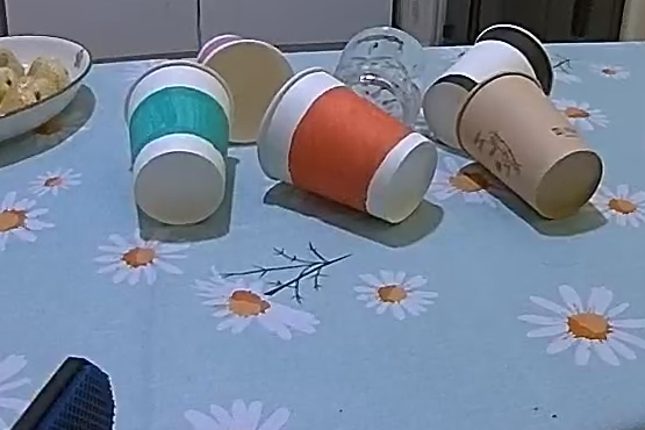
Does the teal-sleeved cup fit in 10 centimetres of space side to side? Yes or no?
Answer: Yes
